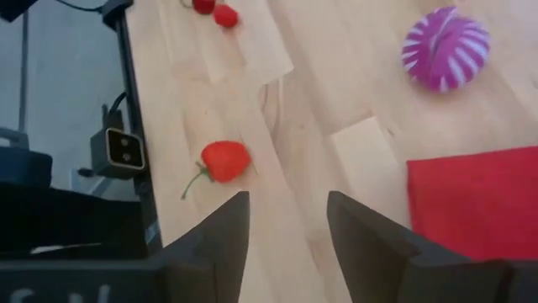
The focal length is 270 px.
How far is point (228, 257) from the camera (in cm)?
6.8
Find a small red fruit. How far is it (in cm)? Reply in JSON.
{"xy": [224, 13], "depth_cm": 30.6}
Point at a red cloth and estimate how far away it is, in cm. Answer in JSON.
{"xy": [473, 192], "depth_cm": 17.4}
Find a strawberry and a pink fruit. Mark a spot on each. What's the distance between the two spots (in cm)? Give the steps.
Strawberry: at (227, 160), depth ≈ 24.9 cm
Pink fruit: at (445, 51), depth ≈ 18.3 cm
Difference across the image ≈ 17.4 cm
Depth difference = 24.9 - 18.3 = 6.6 cm
Total distance = sqrt(difference across the image^2 + depth difference^2) = sqrt(17.4^2 + 6.6^2) = 18.6 cm
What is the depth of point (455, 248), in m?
0.172
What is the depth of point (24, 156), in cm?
92.1
